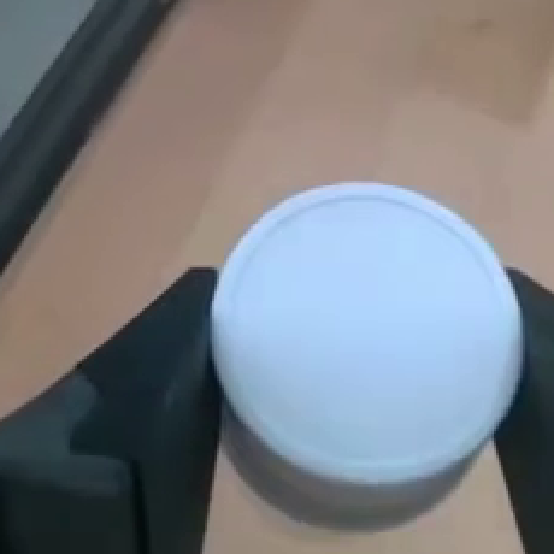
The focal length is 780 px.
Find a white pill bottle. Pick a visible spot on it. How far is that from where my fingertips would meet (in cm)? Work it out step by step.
Where the fingertips would meet: at (334, 321), depth ~ 10.9 cm
White pill bottle: at (364, 333), depth ~ 8.2 cm
Forward = object depth - fingertip depth = 8.2 - 10.9 = -2.7 cm
Right of the fingertips ~ 0.1 cm
Down from the fingertips ~ -0.3 cm
Distance = sqrt(forward**2 + right**2 + down**2) = sqrt((-2.7)**2 + 0.1**2 + (-0.3)**2) = 2.7 cm
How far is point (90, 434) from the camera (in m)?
0.062
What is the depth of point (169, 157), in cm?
26.3
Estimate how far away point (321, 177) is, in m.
0.258
